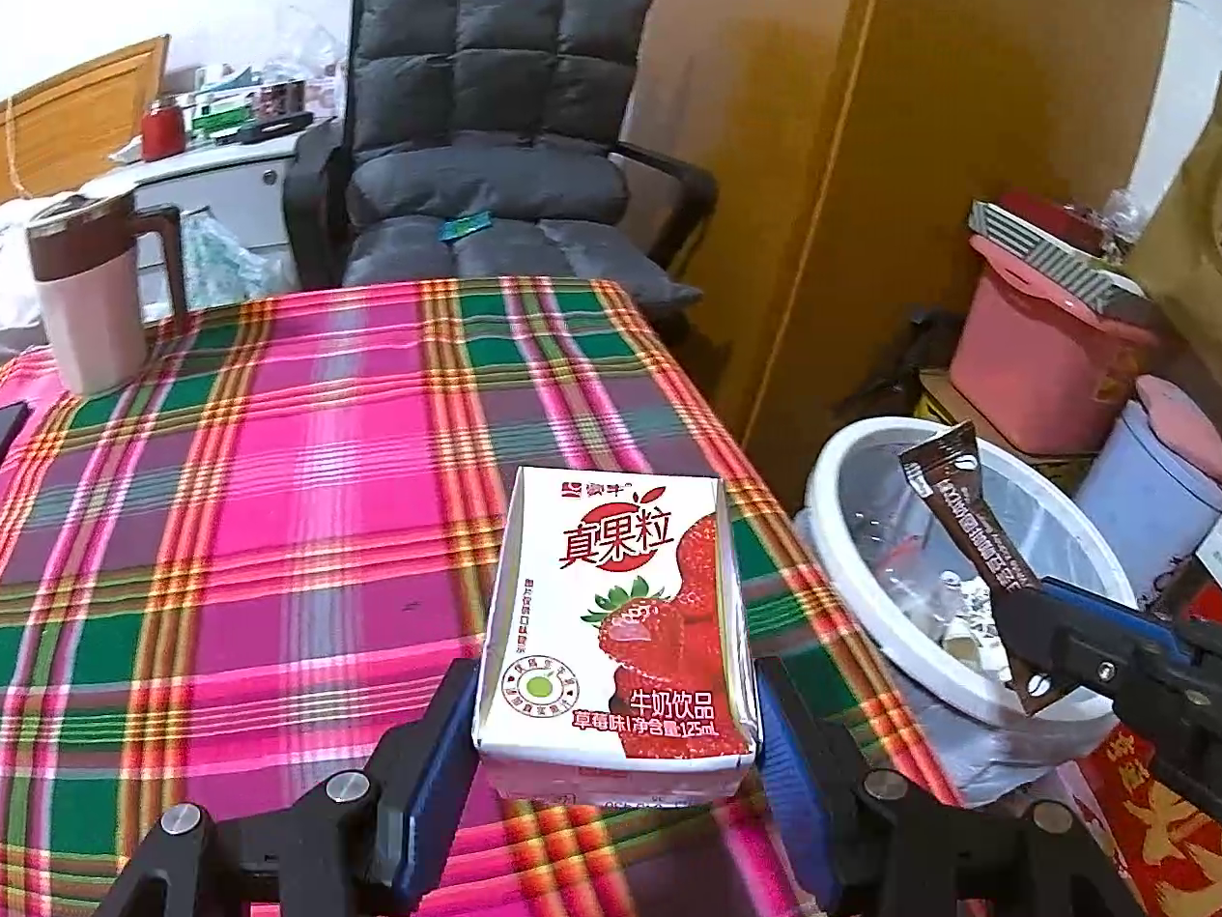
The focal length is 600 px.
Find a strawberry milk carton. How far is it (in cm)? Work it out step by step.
Pixel: (617, 677)
Edges: (487, 631), (747, 647)
Apparent span = √((747 - 487)² + (647 - 631)²) = 260 px
Actual span ≈ 5.1 cm
Distance = focal length · actual span / apparent span = 600 · 5.1 / 260 = 11.8 cm
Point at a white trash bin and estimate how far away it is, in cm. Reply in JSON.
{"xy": [982, 739], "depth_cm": 22.7}
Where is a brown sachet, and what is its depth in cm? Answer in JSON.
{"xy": [945, 464], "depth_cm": 15.8}
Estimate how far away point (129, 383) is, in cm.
29.8
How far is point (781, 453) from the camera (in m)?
0.792
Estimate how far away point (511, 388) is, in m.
0.344
